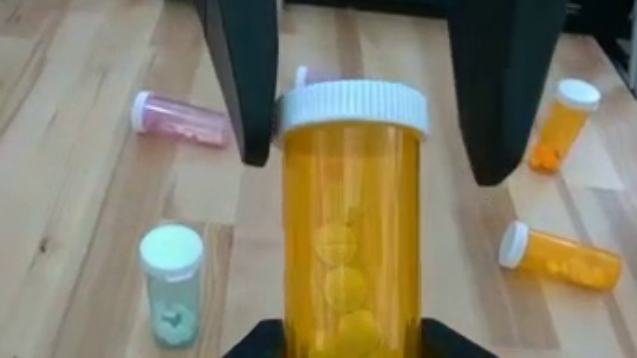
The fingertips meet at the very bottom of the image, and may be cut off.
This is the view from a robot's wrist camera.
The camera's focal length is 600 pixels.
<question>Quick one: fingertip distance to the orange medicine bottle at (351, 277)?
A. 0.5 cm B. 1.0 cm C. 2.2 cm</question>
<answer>C</answer>
